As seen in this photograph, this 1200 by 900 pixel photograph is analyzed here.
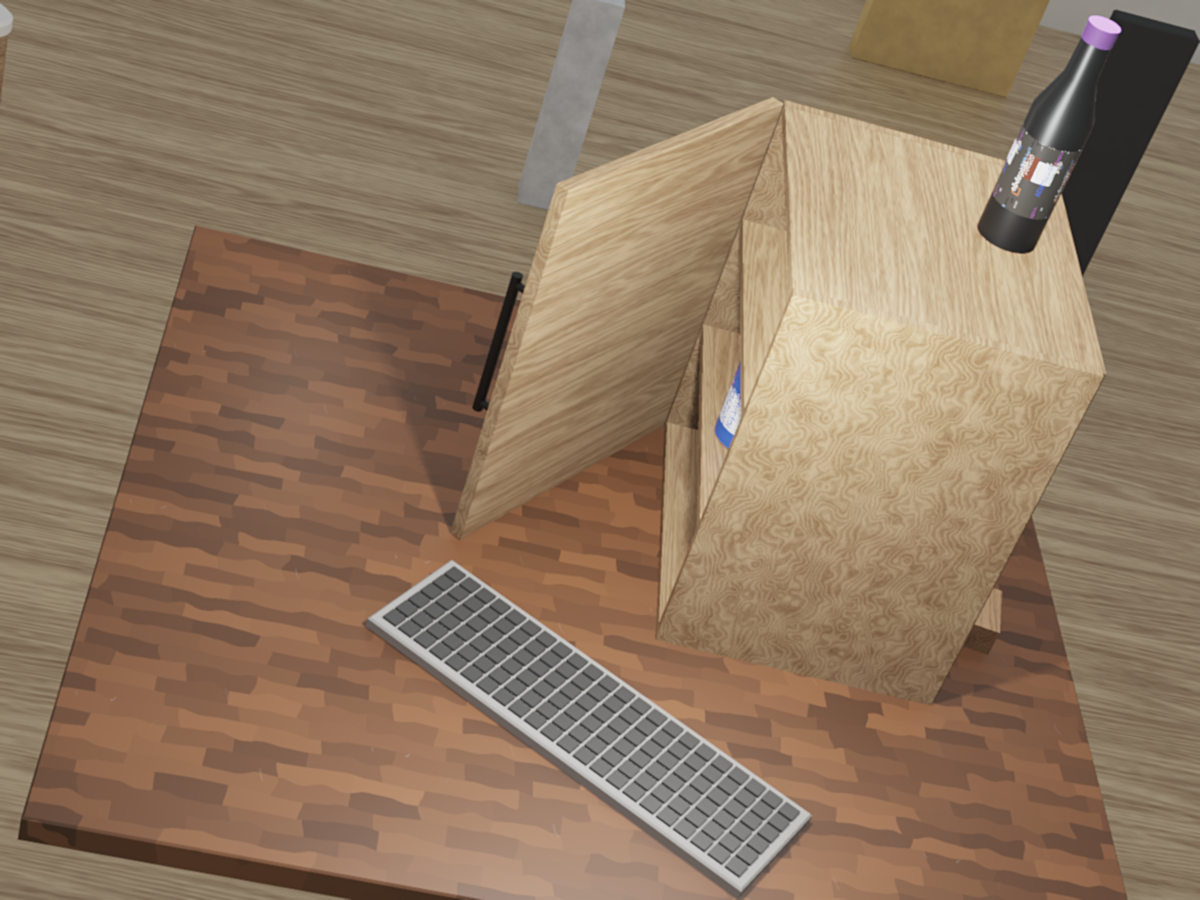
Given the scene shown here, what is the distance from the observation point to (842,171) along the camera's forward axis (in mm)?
2020

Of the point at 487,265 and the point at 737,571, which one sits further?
the point at 487,265

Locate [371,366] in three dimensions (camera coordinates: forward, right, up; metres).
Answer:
(2.291, -0.251, 0.092)

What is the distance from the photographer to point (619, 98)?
4813 millimetres

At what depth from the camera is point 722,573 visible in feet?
6.609

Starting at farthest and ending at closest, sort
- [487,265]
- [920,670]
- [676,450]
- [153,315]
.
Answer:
[487,265], [153,315], [676,450], [920,670]

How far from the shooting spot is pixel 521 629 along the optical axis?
2.007 metres

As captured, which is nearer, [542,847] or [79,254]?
[542,847]

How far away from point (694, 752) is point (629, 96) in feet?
10.154

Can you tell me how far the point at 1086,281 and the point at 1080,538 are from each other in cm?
98.3

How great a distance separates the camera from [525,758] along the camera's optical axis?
6.227ft

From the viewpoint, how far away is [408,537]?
208.9 cm

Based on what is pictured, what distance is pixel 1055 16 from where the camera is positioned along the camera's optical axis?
580.7 cm

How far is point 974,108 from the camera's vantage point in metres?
5.289

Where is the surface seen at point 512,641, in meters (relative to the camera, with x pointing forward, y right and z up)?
(1.988, -0.083, -0.182)

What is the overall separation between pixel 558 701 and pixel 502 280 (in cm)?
223.3

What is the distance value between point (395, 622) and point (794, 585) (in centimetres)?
38.6
